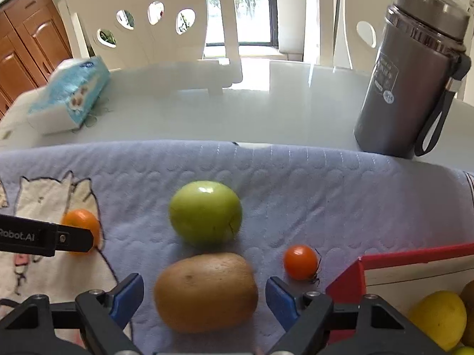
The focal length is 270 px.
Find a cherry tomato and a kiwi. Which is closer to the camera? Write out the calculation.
Cherry tomato: pixel (300, 260), depth ≈ 17.1 cm
Kiwi: pixel (209, 292), depth ≈ 14.7 cm
Comparison: 14.7 < 17.1
Closer: kiwi
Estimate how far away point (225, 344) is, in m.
0.170
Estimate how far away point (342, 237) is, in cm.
18.7
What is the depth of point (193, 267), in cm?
15.6
